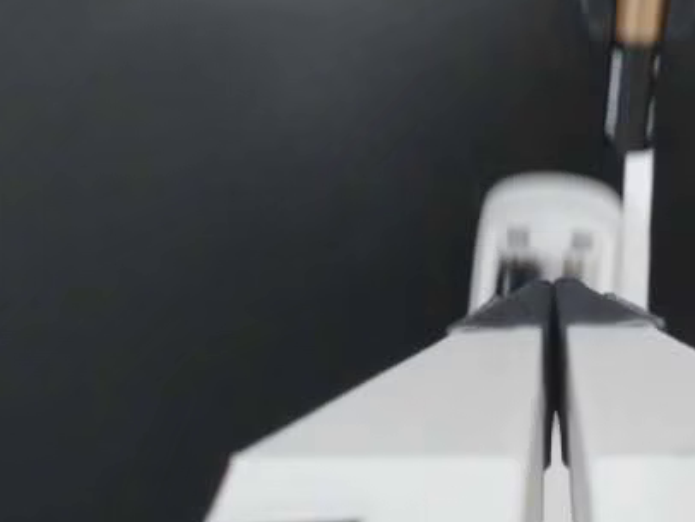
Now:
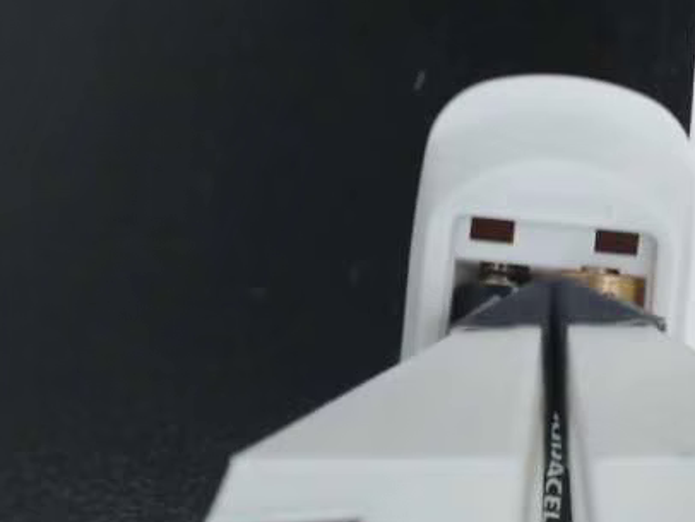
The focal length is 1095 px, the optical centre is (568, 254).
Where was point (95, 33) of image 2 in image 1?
[299, 164]
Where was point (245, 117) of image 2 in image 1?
[380, 203]
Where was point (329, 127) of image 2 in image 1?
[426, 207]
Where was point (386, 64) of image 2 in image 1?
[458, 176]
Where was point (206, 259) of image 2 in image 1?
[356, 272]
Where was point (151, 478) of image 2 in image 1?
[321, 382]
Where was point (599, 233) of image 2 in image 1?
[576, 232]
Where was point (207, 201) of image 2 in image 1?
[358, 243]
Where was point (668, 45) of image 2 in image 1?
[613, 164]
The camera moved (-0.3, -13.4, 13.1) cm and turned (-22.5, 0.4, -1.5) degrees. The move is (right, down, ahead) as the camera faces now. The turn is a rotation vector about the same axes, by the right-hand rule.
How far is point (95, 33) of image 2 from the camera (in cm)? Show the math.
Same point in image 1: (299, 164)
Lens distortion: small
With the camera's turn undone = (299, 164) rotated by (22.5, -0.4, 1.5) degrees = (266, -318)
Parallax in y = -318 - 33 = -351 px
Pixels from centre = -318 - 254 = -572 px
Depth = (focal length * move down - pixels from centre * move ahead) / parallax = (1095 * (-13.4) - (-572) * 13.1) / (-351) = (-14673 - (-7493.2)) / (-351) = -7179.8 / (-351) = 20.5 cm
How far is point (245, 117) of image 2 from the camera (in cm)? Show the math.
Same point in image 1: (380, 203)
Lens distortion: small
With the camera's turn undone = (380, 203) rotated by (22.5, -0.4, 1.5) degrees = (360, -267)
Parallax in y = -267 - 117 = -384 px
Pixels from centre = -267 - 254 = -521 px
Depth = (focal length * move down - pixels from centre * move ahead) / parallax = (1095 * (-13.4) - (-521) * 13.1) / (-384) = (-14673 - (-6825.1)) / (-384) = -7847.9 / (-384) = 20.4 cm
